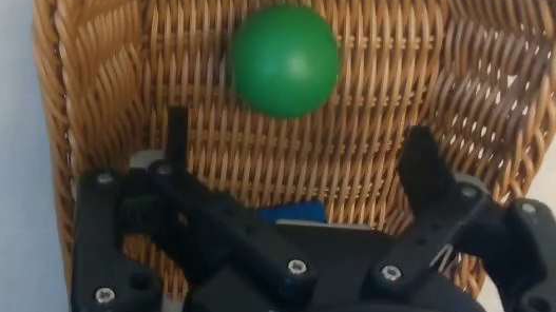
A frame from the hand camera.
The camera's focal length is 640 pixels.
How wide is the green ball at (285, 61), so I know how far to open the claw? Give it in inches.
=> Close to 1.6in.
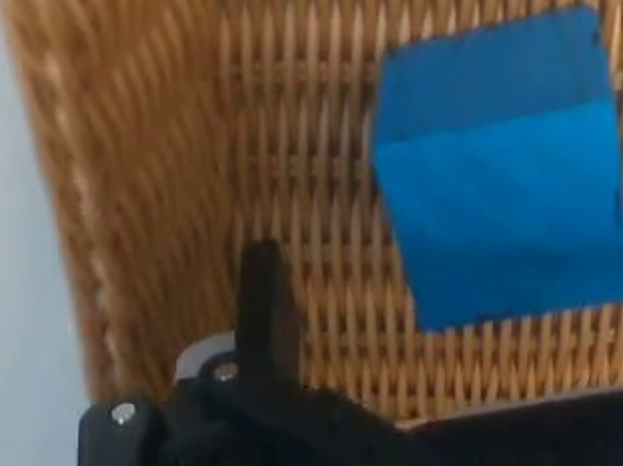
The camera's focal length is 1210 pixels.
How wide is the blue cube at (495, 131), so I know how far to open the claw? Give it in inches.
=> Close to 1.9in.
